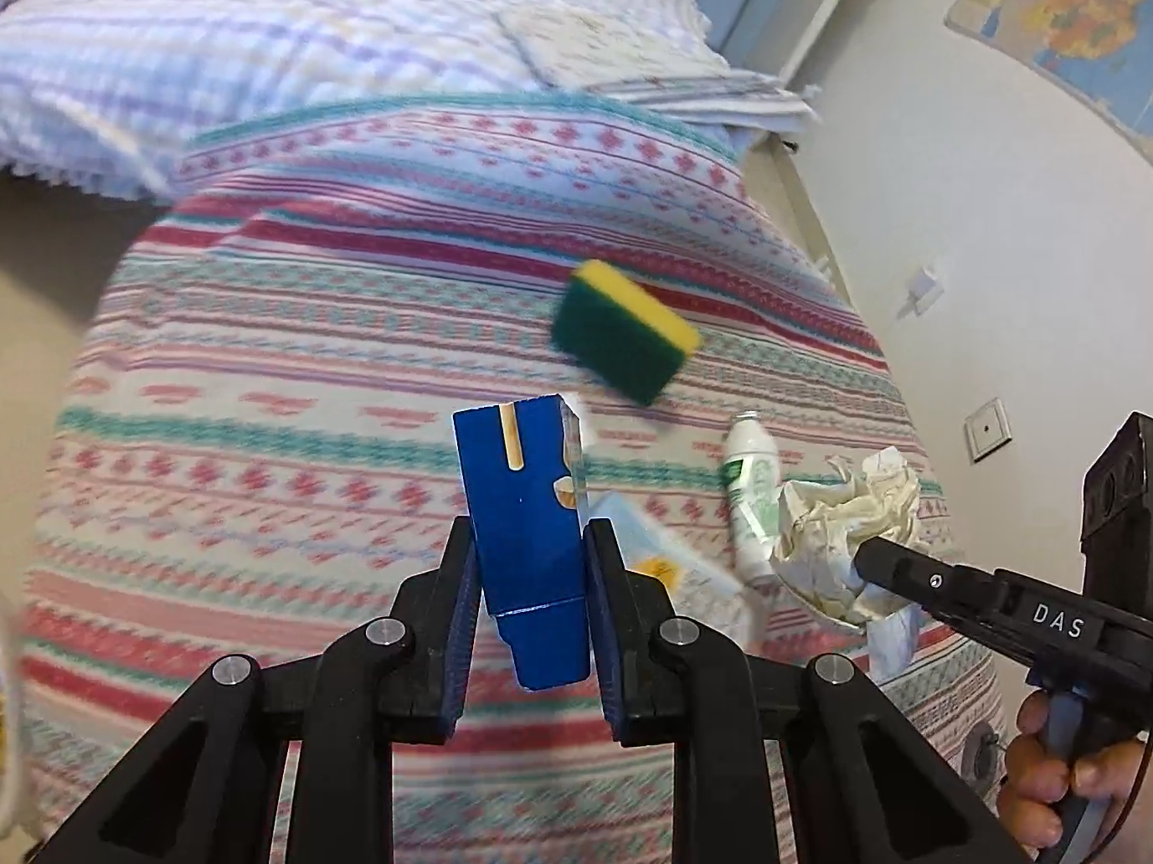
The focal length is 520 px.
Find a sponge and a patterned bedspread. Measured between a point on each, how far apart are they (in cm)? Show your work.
Sponge: pixel (623, 332), depth ≈ 31.1 cm
Patterned bedspread: pixel (233, 473), depth ≈ 23.2 cm
Gap in the image plane ≈ 22.5 cm
Depth gap = 31.1 - 23.2 = 7.9 cm
Total distance = sqrt(gap in the image plane^2 + depth gap^2) = sqrt(22.5^2 + 7.9^2) = 23.8 cm
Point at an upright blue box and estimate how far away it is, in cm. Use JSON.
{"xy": [526, 532], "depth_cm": 11.5}
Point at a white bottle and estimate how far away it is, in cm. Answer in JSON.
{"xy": [748, 498], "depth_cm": 29.8}
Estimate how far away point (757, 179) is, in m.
1.61
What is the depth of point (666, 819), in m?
0.19
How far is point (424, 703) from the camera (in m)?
0.07
